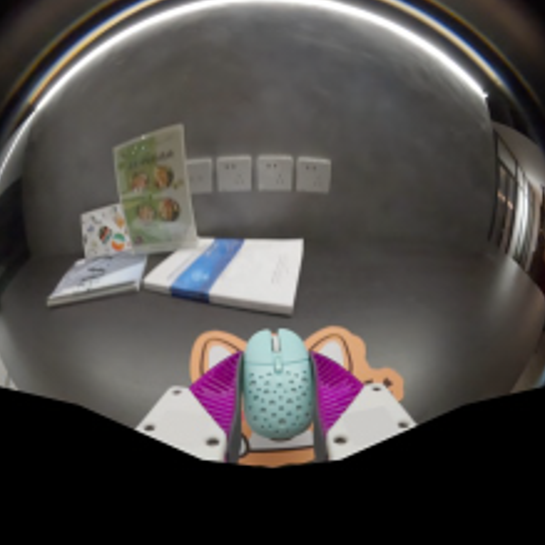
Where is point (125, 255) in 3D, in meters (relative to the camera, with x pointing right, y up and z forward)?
(-0.420, 0.049, 0.519)

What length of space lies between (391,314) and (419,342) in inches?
3.03

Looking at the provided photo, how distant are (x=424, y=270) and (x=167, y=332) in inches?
24.00

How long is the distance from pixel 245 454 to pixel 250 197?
545mm

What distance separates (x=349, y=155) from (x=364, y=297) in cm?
37.7

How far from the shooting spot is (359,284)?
1.399ft

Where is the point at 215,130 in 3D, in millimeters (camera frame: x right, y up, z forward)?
(-145, 360, 454)

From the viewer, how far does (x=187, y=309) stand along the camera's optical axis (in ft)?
1.16

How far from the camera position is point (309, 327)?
0.33 meters

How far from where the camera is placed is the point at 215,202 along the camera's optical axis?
0.55 meters

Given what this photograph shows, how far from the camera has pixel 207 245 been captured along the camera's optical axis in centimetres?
52.7

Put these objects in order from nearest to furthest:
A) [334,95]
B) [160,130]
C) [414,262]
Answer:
[160,130]
[334,95]
[414,262]

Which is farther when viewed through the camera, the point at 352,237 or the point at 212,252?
the point at 352,237

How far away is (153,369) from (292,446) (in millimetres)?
201

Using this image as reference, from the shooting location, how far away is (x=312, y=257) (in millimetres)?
534

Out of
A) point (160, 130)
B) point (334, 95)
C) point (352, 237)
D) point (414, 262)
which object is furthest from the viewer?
point (352, 237)

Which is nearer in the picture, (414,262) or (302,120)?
(302,120)

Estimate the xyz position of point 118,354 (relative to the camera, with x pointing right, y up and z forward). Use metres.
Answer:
(-0.234, -0.125, 0.249)

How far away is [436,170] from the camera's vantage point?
50.1cm

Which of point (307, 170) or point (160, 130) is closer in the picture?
point (160, 130)

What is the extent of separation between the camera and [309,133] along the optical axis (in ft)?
1.53

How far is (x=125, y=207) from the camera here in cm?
46.2

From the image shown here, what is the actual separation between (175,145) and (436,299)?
67.8 cm
